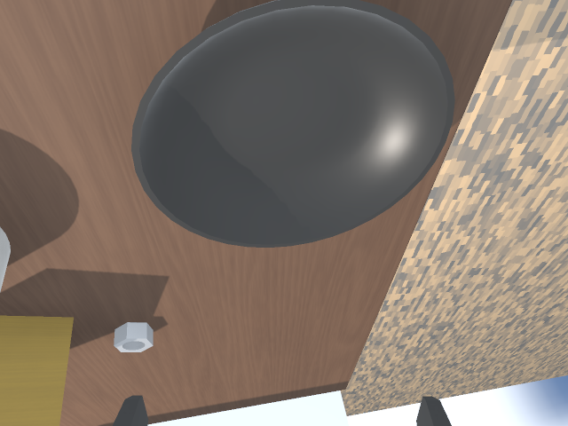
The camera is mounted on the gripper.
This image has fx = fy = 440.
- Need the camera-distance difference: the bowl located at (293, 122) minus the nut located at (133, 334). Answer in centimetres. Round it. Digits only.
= -13
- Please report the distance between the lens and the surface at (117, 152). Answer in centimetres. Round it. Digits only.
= 21
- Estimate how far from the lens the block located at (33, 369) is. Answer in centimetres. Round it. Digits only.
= 29
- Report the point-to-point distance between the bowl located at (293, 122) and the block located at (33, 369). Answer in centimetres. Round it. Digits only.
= 24
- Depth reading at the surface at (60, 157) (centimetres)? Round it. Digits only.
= 21
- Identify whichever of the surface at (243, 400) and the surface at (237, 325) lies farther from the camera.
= surface at (243, 400)
